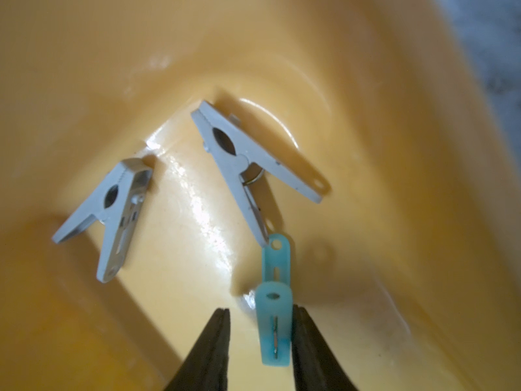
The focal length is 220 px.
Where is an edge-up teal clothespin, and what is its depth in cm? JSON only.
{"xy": [273, 294], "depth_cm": 8.7}
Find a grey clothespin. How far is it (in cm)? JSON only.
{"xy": [112, 205], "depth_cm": 9.2}
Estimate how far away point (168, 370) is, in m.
0.125
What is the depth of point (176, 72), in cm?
8.8
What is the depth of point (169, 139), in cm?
9.5
